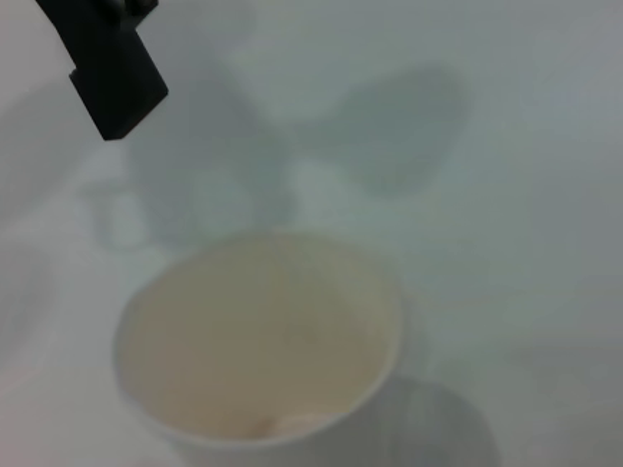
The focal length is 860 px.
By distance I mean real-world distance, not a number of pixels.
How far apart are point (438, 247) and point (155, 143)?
158 millimetres

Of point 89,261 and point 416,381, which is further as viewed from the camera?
point 89,261

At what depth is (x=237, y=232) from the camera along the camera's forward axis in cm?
37.5

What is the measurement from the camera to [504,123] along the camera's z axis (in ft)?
1.311

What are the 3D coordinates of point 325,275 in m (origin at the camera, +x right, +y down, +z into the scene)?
(0.004, 0.012, 0.248)

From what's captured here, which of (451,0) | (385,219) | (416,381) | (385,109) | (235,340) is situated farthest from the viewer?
(451,0)

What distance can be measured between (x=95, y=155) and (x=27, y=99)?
0.235ft

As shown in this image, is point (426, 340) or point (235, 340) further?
point (426, 340)

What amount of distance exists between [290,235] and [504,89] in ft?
0.679

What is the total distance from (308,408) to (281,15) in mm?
279

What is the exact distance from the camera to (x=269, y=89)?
449 mm

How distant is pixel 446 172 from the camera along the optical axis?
38.2cm

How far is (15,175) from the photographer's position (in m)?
0.426

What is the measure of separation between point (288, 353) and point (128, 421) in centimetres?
7.8

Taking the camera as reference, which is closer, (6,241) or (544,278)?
(544,278)

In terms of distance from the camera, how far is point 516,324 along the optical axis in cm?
31.6

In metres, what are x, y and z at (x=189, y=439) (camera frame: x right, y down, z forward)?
(-0.028, 0.048, 0.202)

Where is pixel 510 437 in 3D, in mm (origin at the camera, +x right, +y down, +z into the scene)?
(66, 68, 283)

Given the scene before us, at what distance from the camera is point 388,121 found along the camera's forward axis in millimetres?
416

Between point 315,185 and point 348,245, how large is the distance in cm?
14.9

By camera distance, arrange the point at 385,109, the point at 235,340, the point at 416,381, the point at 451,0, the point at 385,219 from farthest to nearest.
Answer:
the point at 451,0, the point at 385,109, the point at 385,219, the point at 416,381, the point at 235,340

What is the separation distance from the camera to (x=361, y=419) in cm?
20.6

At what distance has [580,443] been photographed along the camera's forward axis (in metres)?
0.278
